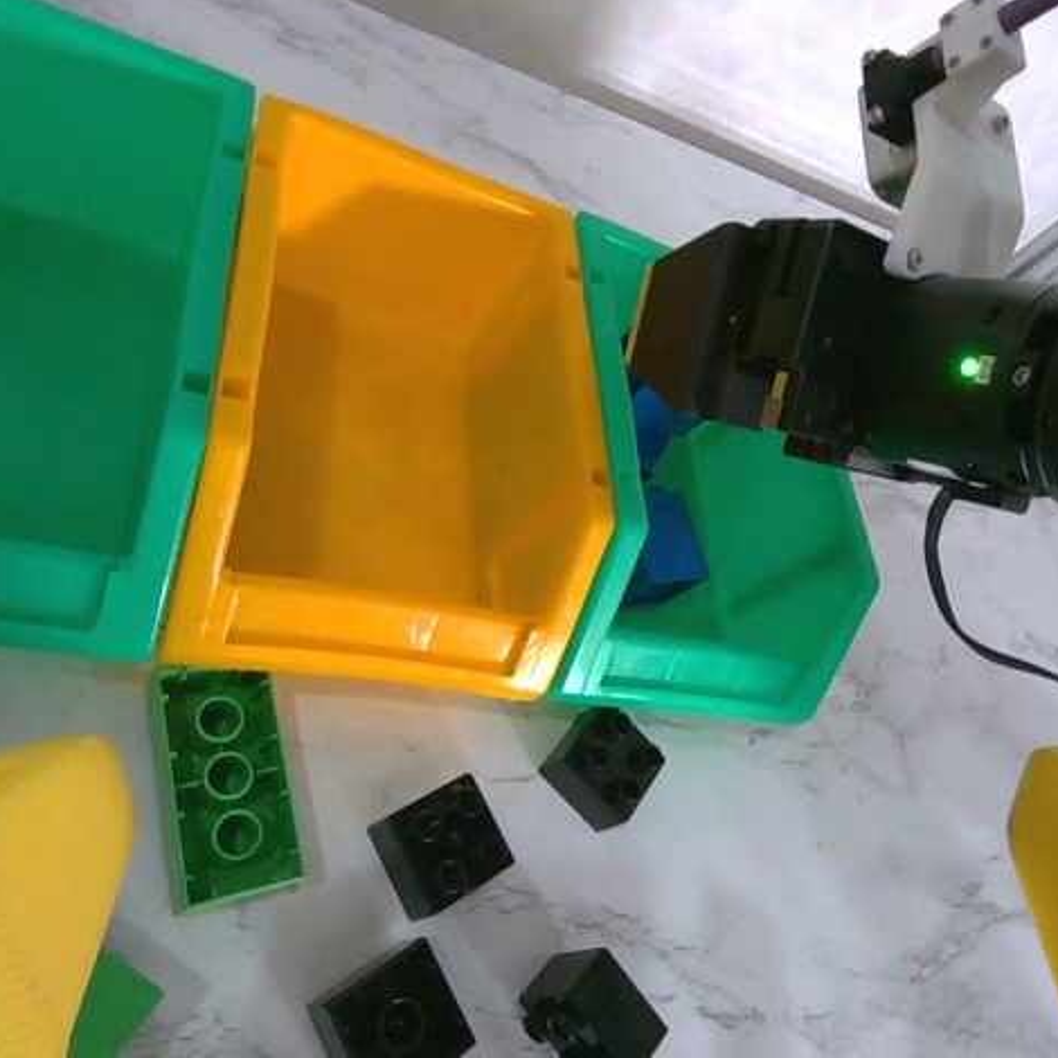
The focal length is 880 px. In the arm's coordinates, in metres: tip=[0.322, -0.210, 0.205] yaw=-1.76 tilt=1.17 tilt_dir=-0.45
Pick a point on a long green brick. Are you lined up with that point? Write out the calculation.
Long green brick: at (122, 1000)
Where the gripper would land if lowered straight down: (194, 958)
Offset right in the image ≈ -0.020 m
Offset up in the image ≈ -0.013 m
Image right, in the arm's axes = (cos(yaw), sin(yaw)) = (cos(-1.76), sin(-1.76)) = (-0.188, -0.982)
Image up, in the arm's axes = (-sin(yaw), cos(yaw)) = (0.982, -0.188)
Move = offset right × image right + offset up × image up = -0.020 × (-0.188, -0.982) + (-0.013) × (0.982, -0.188) = (-0.009, 0.022) m
Target = tip + move = (0.322, -0.210) + (-0.009, 0.022) = (0.313, -0.188) m
Length of the move = √((-0.009)² + 0.022²) = 0.024 m
Lined up (within 0.02 m)? 0.024 ≥ 0.02, so no
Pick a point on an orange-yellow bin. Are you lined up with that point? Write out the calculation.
Orange-yellow bin: at (401, 523)
Where the gripper would land if lowered straight down: (194, 958)
Offset right in the image ≈ 0.039 m
Offset up in the image ≈ 0.149 m
Image right, in the arm's axes = (cos(yaw), sin(yaw)) = (cos(-1.76), sin(-1.76)) = (-0.188, -0.982)
Image up, in the arm's axes = (-sin(yaw), cos(yaw)) = (0.982, -0.188)
Move = offset right × image right + offset up × image up = 0.039 × (-0.188, -0.982) + 0.149 × (0.982, -0.188) = (0.139, -0.066) m
Target = tip + move = (0.322, -0.210) + (0.139, -0.066) = (0.461, -0.276) m
Length of the move = √(0.139² + (-0.066)²) = 0.154 m
Lined up (within 0.02 m)? 0.154 ≥ 0.02, so no
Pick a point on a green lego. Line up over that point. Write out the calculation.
Green lego: at (221, 770)
Where the gripper would land if lowered straight down: (194, 958)
Offset right in the image ≈ -0.007 m (measured in the arm's xy plane; from this camera angle, the point appears right of the landing spot)
Offset up in the image ≈ 0.046 m
Image right, in the arm's axes = (cos(yaw), sin(yaw)) = (cos(-1.76), sin(-1.76)) = (-0.188, -0.982)
Image up, in the arm's axes = (-sin(yaw), cos(yaw)) = (0.982, -0.188)
Move = offset right × image right + offset up × image up = -0.007 × (-0.188, -0.982) + 0.046 × (0.982, -0.188) = (0.046, -0.002) m
Target = tip + move = (0.322, -0.210) + (0.046, -0.002) = (0.368, -0.212) m
Length of the move = √(0.046² + (-0.002)²) = 0.046 m
Lined up before moving (within 0.02 m)? 0.046 ≥ 0.02, so no
